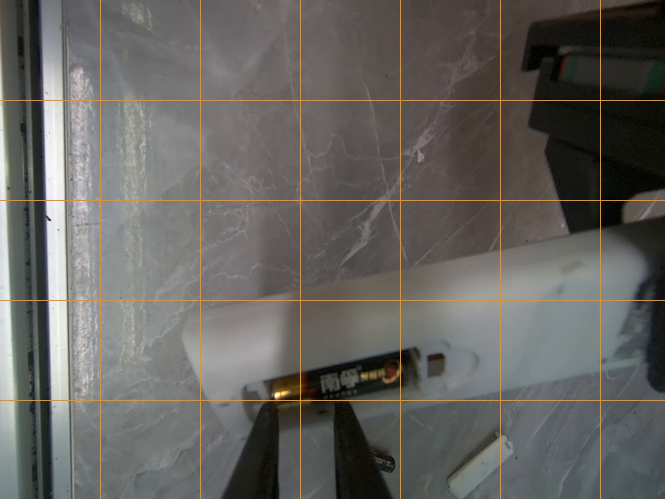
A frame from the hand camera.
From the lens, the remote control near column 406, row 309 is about 8.1 cm away.
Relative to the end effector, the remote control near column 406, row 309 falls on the right.
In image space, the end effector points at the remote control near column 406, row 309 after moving up.
